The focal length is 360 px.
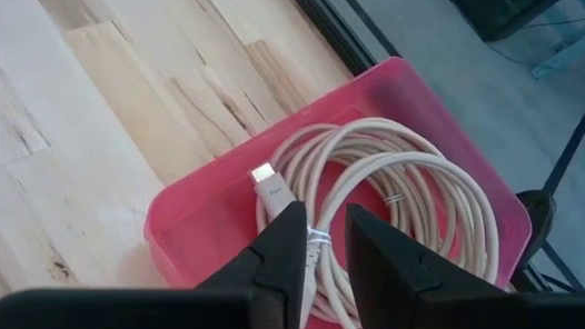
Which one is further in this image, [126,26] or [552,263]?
[552,263]

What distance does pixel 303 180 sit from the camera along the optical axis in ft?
0.749

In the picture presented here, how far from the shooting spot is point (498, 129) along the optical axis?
80.13 inches

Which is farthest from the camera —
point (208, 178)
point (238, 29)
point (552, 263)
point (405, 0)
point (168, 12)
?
point (405, 0)

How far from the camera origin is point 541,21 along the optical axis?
8.620ft

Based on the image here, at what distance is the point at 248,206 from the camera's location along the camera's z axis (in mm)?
261

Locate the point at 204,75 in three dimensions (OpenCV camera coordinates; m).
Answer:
(-0.072, -0.073, 0.291)

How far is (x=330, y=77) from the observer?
0.354 m

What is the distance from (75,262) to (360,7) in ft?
6.678

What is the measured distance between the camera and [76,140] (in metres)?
0.229

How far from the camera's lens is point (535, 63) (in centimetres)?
254.5

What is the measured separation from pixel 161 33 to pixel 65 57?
0.074m

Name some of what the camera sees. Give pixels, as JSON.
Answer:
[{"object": "beige USB cable", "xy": [382, 215]}]

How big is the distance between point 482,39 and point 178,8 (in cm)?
262.3

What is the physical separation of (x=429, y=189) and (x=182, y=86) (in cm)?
21.2

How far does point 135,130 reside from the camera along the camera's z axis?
24.8cm

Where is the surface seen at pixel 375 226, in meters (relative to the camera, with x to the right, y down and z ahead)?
(0.020, 0.015, 0.088)

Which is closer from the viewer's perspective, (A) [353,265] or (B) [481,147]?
(A) [353,265]
